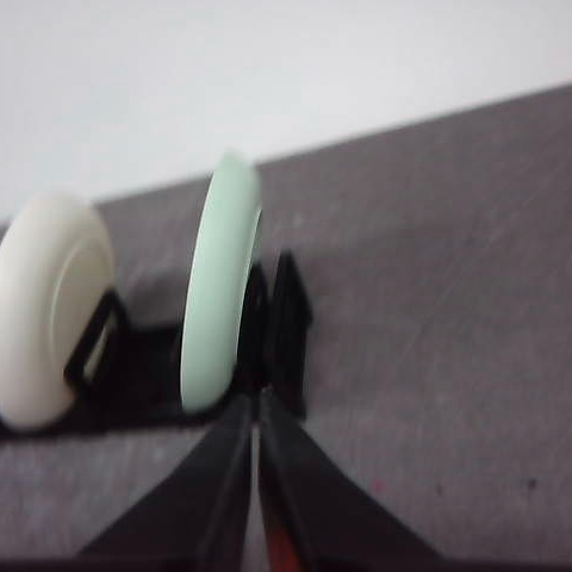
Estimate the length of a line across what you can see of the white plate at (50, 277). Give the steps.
True size ≈ 18.0 cm
Edge pixels: (3, 421), (77, 202)
Apparent size = √((77 - 3)² + (421 - 202)²) = 231 px
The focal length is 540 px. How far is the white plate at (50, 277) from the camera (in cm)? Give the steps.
Depth = focal length × true size / apparent size = 540 × 18.0 / 231 = 42.1 cm
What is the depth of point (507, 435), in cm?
35.0
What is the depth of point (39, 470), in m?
0.455
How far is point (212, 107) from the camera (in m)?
0.759
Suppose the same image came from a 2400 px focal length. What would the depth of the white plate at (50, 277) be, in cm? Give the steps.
Depth = focal length × true size / apparent size = 2400 × 18.0 / 231 = 187.0 cm
